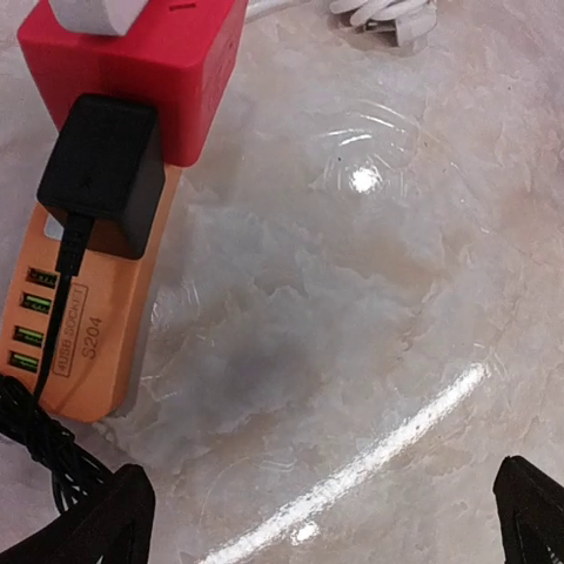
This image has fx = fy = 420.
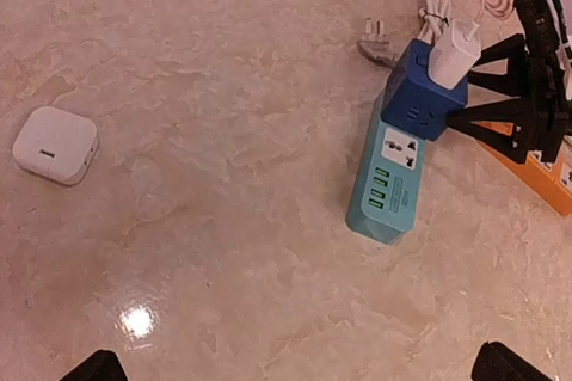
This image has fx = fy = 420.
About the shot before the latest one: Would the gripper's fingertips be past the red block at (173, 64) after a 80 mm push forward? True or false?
True.
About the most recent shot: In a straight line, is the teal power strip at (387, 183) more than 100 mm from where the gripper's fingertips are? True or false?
True.
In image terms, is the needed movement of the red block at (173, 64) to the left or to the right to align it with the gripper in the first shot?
right
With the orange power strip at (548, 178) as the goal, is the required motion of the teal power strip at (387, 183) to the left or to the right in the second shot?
right
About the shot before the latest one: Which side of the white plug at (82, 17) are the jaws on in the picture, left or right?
right
